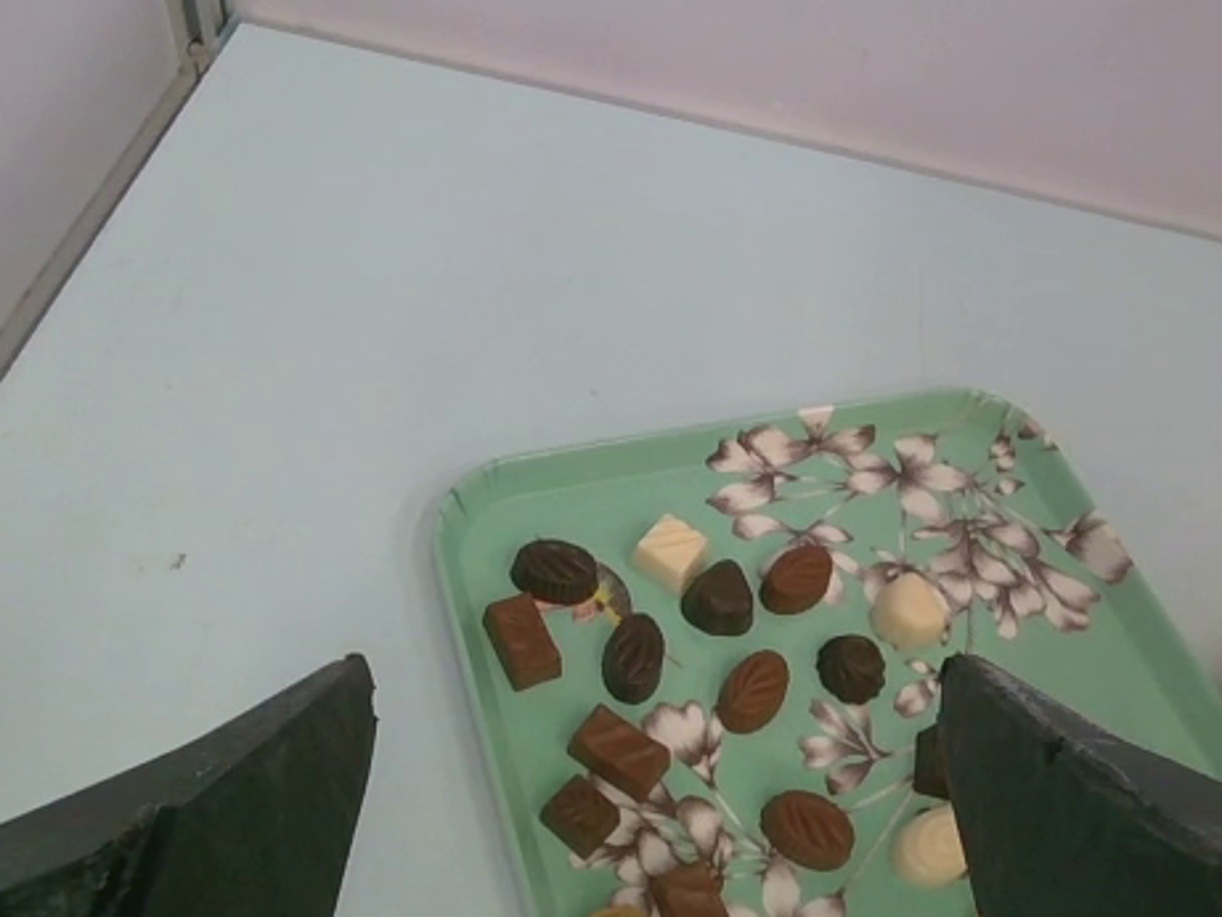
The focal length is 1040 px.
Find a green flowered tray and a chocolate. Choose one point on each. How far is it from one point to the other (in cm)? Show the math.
Green flowered tray: pixel (950, 486), depth ≈ 50.3 cm
Chocolate: pixel (608, 743), depth ≈ 38.4 cm
Gap across the image ≈ 19.0 cm
Depth gap = 50.3 − 38.4 = 11.9 cm
Distance = √(gap across the image² + depth gap²) = √(19.0² + 11.9²) = 22.4 cm
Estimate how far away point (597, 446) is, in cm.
46.0
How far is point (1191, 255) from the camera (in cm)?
66.1
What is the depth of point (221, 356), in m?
0.473
